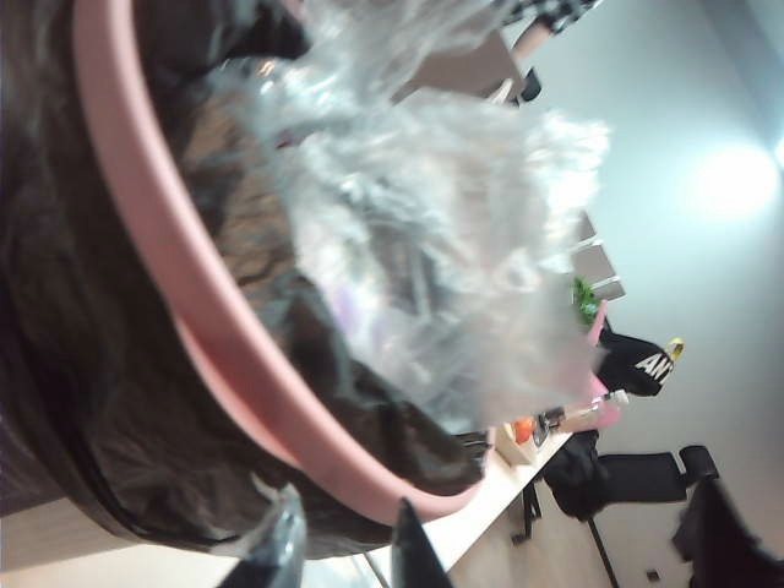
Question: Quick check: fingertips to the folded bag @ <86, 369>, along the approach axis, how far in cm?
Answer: 5.8cm

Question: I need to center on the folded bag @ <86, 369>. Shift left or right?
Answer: Left

